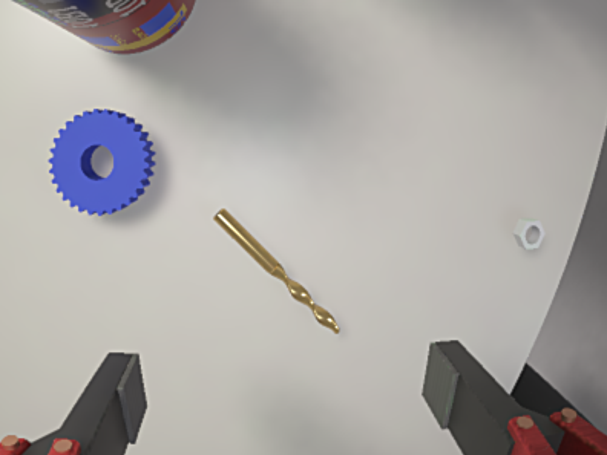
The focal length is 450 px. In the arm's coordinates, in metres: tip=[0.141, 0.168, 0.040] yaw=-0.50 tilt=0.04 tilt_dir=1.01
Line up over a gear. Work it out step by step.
Gear: at (80, 161)
Going straight down, the gripper lands at: (273, 290)
Offset right in the image ≈ -0.092 m
Offset up in the image ≈ 0.073 m
Image right, in the arm's axes = (cos(yaw), sin(yaw)) = (cos(-0.50), sin(-0.50)) = (0.878, -0.479)
Image up, in the arm's axes = (-sin(yaw), cos(yaw)) = (0.479, 0.878)
Move = offset right · image right + offset up · image up = -0.092 · (0.878, -0.479) + 0.073 · (0.479, 0.878) = (-0.046, 0.108) m
Target = tip + move = (0.141, 0.168) + (-0.046, 0.108) = (0.095, 0.276) m
Length of the move = √((-0.046)² + 0.108²) = 0.117 m
Lined up already (within 0.02 m)? 0.117 ≥ 0.02, so no
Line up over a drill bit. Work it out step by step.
Drill bit: at (272, 267)
Going straight down, the gripper lands at: (273, 290)
Offset right in the image ≈ -0.001 m
Offset up in the image ≈ 0.016 m
Image right, in the arm's axes = (cos(yaw), sin(yaw)) = (cos(-0.50), sin(-0.50)) = (0.878, -0.479)
Image up, in the arm's axes = (-sin(yaw), cos(yaw)) = (0.479, 0.878)
Move = offset right · image right + offset up · image up = -0.001 · (0.878, -0.479) + 0.016 · (0.479, 0.878) = (0.007, 0.015) m
Target = tip + move = (0.141, 0.168) + (0.007, 0.015) = (0.148, 0.183) m
Length of the move = √(0.007² + 0.015²) = 0.017 m
Lined up already (within 0.02 m)? 0.017 < 0.02, so yes
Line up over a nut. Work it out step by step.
Nut: at (535, 233)
Going straight down, the gripper lands at: (273, 290)
Offset right in the image ≈ 0.153 m
Offset up in the image ≈ 0.030 m
Image right, in the arm's axes = (cos(yaw), sin(yaw)) = (cos(-0.50), sin(-0.50)) = (0.878, -0.479)
Image up, in the arm's axes = (-sin(yaw), cos(yaw)) = (0.479, 0.878)
Move = offset right · image right + offset up · image up = 0.153 · (0.878, -0.479) + 0.030 · (0.479, 0.878) = (0.149, -0.047) m
Target = tip + move = (0.141, 0.168) + (0.149, -0.047) = (0.290, 0.121) m
Length of the move = √(0.149² + (-0.047)²) = 0.156 m
Lined up already (within 0.02 m)? 0.156 ≥ 0.02, so no
